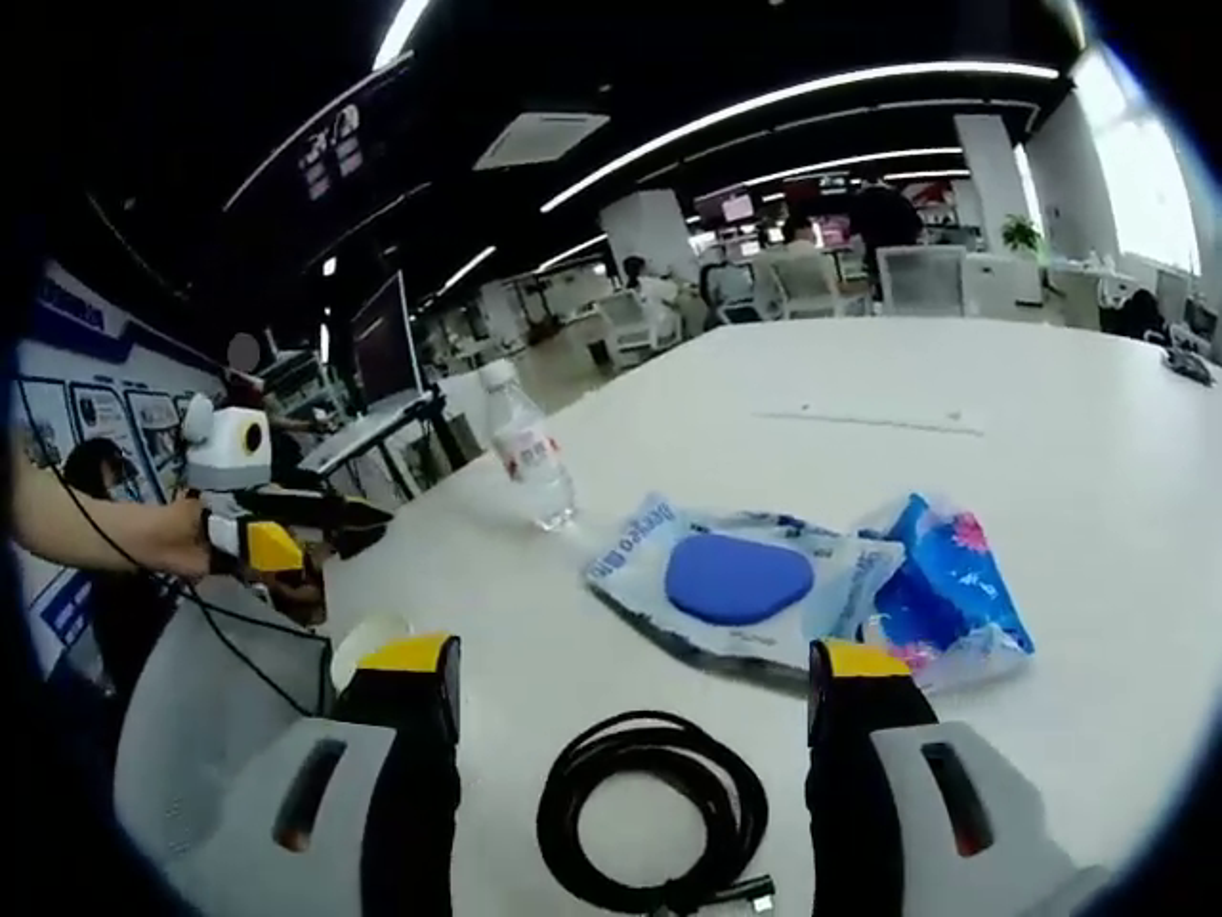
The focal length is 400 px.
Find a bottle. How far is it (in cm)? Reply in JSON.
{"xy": [520, 438], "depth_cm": 37.0}
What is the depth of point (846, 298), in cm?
206.5
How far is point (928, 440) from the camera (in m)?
0.33
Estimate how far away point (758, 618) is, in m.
0.22
